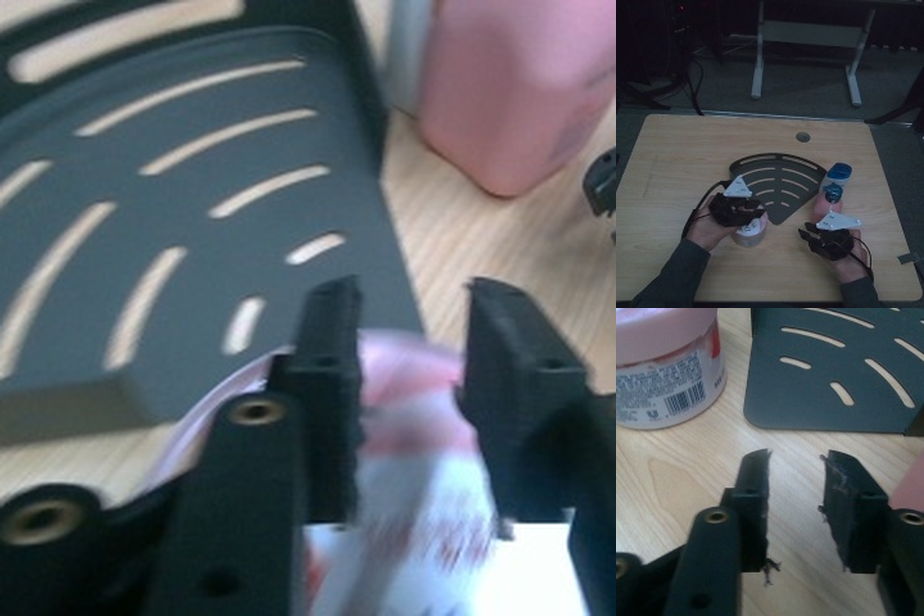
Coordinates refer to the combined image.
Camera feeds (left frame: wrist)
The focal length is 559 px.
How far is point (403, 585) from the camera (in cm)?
10.3
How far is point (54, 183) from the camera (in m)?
0.238
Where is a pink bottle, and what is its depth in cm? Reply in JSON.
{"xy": [521, 89], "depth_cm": 20.4}
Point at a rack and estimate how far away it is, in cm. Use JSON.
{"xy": [78, 257], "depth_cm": 22.0}
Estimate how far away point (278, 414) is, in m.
0.073
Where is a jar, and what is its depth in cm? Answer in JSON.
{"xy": [408, 514], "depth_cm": 11.0}
